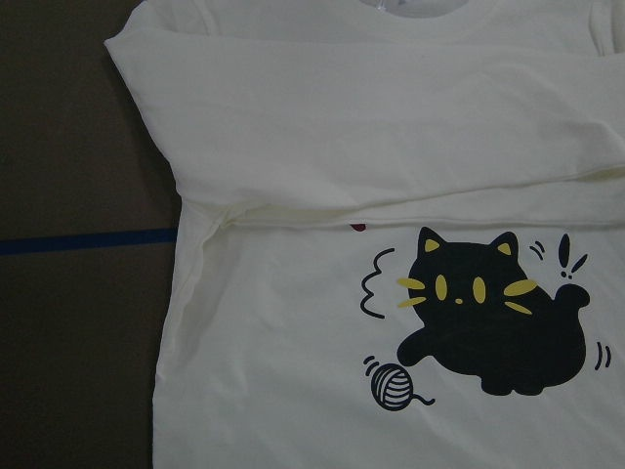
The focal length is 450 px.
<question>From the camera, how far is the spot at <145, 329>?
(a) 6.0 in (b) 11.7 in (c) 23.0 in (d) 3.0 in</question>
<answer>b</answer>
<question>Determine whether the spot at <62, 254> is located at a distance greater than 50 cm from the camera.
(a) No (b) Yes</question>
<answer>a</answer>
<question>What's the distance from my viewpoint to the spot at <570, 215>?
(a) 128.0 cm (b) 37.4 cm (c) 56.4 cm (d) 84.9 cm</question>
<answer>b</answer>
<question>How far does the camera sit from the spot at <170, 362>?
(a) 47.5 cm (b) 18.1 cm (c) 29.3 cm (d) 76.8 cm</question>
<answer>c</answer>
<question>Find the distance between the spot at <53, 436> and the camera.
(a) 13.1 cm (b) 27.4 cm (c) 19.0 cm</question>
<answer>b</answer>
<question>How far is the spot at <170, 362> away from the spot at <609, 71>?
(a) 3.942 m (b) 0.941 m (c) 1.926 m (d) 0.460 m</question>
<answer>d</answer>
